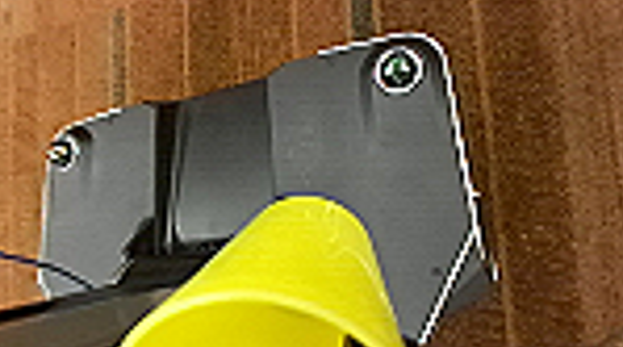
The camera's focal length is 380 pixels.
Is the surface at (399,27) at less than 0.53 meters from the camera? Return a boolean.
False

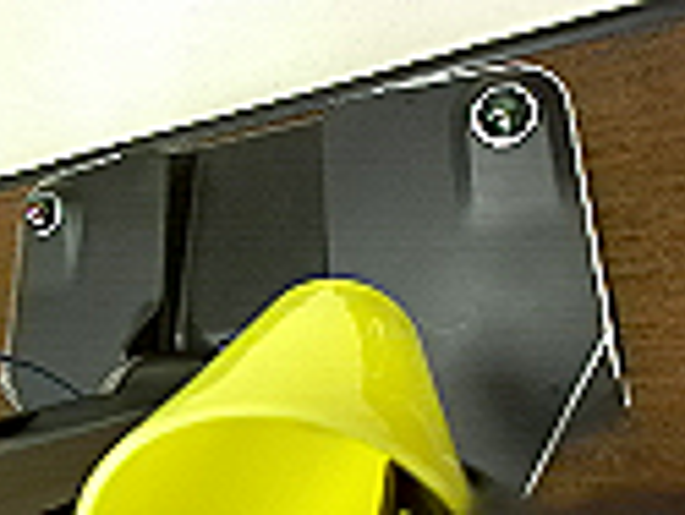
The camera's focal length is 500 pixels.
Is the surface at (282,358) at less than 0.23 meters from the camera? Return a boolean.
True

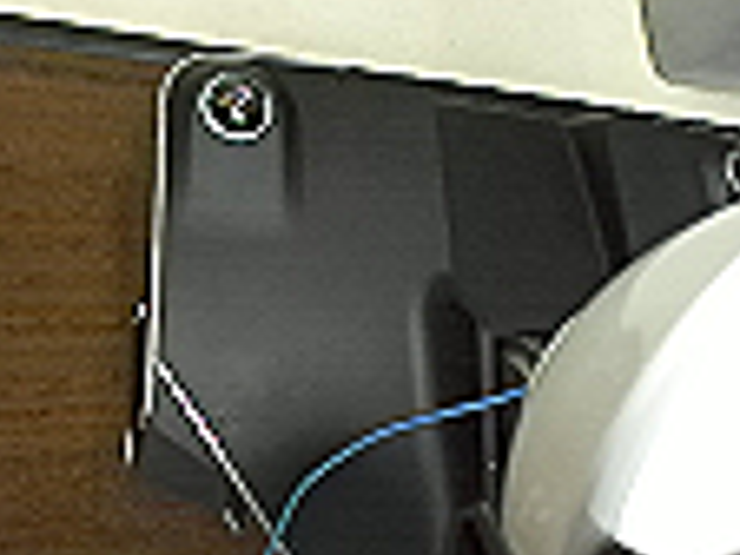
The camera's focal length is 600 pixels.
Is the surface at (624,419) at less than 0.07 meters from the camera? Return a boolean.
False

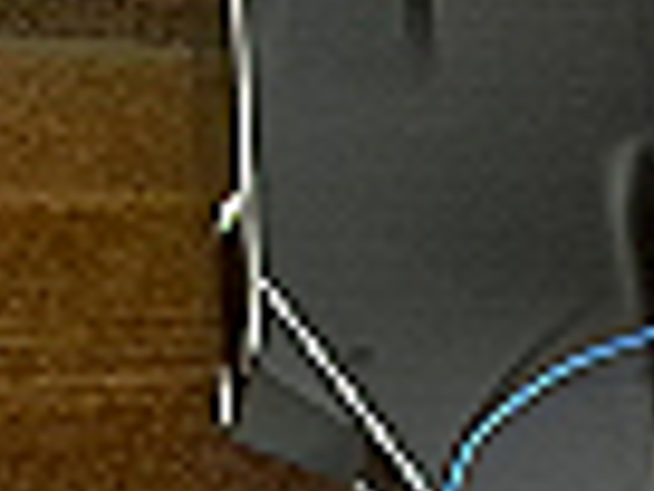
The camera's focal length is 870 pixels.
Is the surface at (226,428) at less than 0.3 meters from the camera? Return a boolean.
False

